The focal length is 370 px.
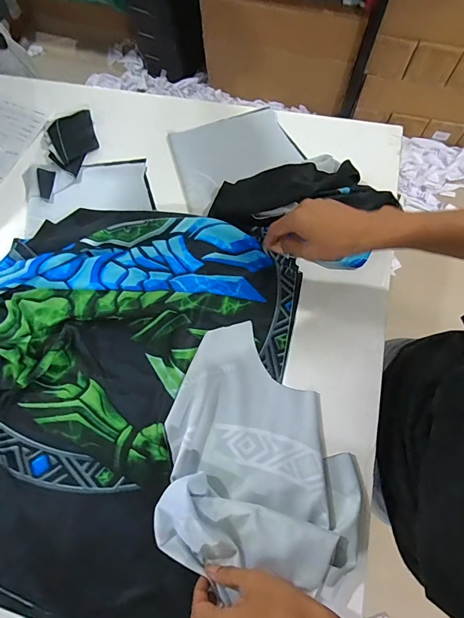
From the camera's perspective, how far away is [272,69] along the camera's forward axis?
1.575 meters

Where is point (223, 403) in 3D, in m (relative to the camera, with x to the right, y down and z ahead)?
(-0.011, 0.130, 0.501)

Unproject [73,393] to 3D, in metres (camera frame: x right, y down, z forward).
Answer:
(-0.224, 0.120, 0.517)

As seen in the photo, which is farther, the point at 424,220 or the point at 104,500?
the point at 104,500

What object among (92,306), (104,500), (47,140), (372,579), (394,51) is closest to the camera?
(104,500)

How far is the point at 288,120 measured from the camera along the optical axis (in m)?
0.643

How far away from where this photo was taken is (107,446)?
1.617 feet

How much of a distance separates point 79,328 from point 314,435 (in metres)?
0.368

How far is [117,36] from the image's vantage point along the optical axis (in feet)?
6.319

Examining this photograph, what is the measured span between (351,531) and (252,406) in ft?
0.612

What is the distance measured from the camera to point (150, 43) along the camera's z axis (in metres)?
1.664

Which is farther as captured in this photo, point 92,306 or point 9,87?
point 9,87

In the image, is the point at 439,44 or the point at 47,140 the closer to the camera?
the point at 47,140

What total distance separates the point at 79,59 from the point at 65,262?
6.081 ft

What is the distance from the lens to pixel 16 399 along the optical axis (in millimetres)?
517

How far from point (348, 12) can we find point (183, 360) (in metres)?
1.420

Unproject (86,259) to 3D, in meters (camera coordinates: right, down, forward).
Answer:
(-0.225, -0.077, 0.565)

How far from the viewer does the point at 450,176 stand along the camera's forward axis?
1.598 metres

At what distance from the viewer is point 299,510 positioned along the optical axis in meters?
0.449

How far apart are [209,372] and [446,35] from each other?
1.470m

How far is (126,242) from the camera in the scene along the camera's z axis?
0.587 meters

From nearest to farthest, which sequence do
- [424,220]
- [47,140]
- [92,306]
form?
1. [424,220]
2. [92,306]
3. [47,140]

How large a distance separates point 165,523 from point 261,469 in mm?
132
